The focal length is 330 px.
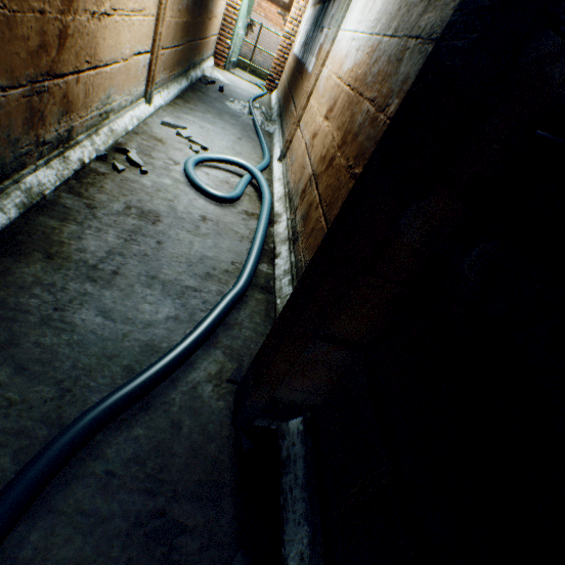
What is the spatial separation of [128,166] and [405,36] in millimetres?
2245

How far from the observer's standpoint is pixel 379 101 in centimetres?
179

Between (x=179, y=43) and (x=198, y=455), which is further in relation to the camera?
(x=179, y=43)

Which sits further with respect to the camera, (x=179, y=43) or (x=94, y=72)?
(x=179, y=43)

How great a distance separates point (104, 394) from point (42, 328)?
0.42 metres

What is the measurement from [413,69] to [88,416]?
6.52ft

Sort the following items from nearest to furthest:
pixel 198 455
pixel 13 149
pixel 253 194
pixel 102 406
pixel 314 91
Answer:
pixel 102 406 → pixel 198 455 → pixel 13 149 → pixel 253 194 → pixel 314 91

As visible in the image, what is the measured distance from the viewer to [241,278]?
212 cm

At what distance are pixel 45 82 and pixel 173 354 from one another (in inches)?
66.4

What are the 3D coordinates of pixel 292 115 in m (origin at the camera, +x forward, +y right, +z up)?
(4.69, 0.15, 2.39)

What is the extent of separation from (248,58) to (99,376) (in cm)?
1376

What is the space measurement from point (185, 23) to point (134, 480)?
17.7ft

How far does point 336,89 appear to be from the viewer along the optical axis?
2759mm

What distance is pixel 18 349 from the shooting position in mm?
1349

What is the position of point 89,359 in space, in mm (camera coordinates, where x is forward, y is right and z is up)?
(1430, -822, -331)

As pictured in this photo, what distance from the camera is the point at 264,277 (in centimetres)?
239

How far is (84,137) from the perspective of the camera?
2.51 meters

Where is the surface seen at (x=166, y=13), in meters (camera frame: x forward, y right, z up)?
(3.34, -1.16, 2.69)

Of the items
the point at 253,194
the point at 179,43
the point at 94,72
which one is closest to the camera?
the point at 94,72

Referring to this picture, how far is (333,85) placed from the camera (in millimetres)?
2905

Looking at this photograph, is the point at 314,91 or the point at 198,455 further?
the point at 314,91

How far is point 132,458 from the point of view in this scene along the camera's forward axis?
47.9 inches

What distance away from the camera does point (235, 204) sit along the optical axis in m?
3.08
